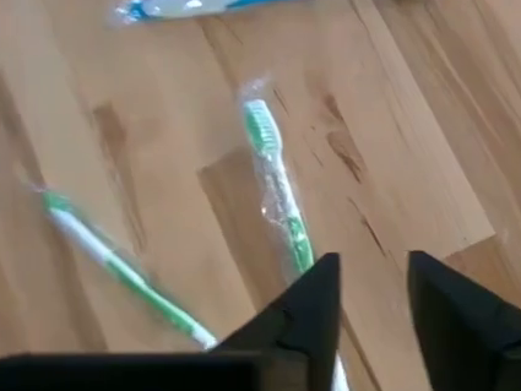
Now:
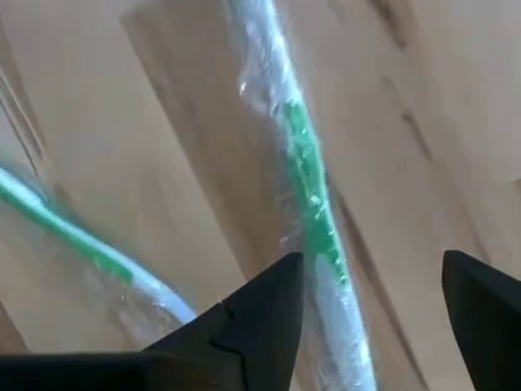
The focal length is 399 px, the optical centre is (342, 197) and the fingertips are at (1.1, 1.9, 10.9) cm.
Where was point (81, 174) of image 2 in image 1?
[167, 264]
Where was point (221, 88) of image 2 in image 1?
[251, 211]
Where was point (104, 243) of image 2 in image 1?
[178, 308]
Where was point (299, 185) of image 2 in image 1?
[297, 267]
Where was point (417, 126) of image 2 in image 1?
[371, 228]
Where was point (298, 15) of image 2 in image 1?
[298, 168]
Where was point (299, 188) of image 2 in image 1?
[297, 269]
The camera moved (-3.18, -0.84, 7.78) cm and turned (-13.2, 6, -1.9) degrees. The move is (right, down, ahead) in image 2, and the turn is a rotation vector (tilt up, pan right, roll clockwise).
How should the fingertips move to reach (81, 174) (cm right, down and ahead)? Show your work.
Same point in image 1: (167, 264)
Lens distortion: small
Without the rotation = (167, 264) rotated by (13.2, -6, 1.9) degrees = (116, 166)
Parallax in x = 116 − 81 = 35 px
Pixels from centre = 116 − 342 = -226 px
Depth = (focal length × move right − pixels from centre × move ahead) ÷ parallax = (399 × (-3.18) − (-226) × 7.78) ÷ 35 = (-1268.82 − (-1758.28)) ÷ 35 = 489.46 ÷ 35 = 14.0 cm
Right of the camera = (x − centre x) × depth ÷ focal length = (81 − 342) × 14.0 ÷ 399 = -9.2 cm
Down from the camera = (y − centre y) × depth ÷ focal length = (174 − 197) × 14.0 ÷ 399 = -0.8 cm
Offset = (right, down, depth) − fingertips = (-9.2, -0.8, 14.0) − (1.1, 1.9, 10.9) = (-10.3, -2.7, 3.1) cm
Between the fingers? no
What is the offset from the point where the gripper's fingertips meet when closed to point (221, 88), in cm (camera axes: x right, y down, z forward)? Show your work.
Same point in image 1: (251, 211)
Lens distortion: small
Without the rotation = (251, 211) rotated by (13.2, -6, 1.9) degrees = (204, 113)
Parallax in y = 113 − 88 = 25 px
Pixels from centre = 113 − 197 = -84 px
Depth = (focal length × move down − pixels from centre × move ahead) ÷ parallax = (399 × (-0.84) − (-84) × 7.78) ÷ 25 = (-335.16 − (-653.52)) ÷ 25 = 318.36 ÷ 25 = 12.7 cm
Right of the camera = (x − centre x) × depth ÷ focal length = (221 − 342) × 12.7 ÷ 399 = -3.9 cm
Down from the camera = (y − centre y) × depth ÷ focal length = (88 − 197) × 12.7 ÷ 399 = -3.5 cm
Offset = (right, down, depth) − fingertips = (-3.9, -3.5, 12.7) − (1.1, 1.9, 10.9) = (-5.0, -5.4, 1.8) cm
Between the fingers? no
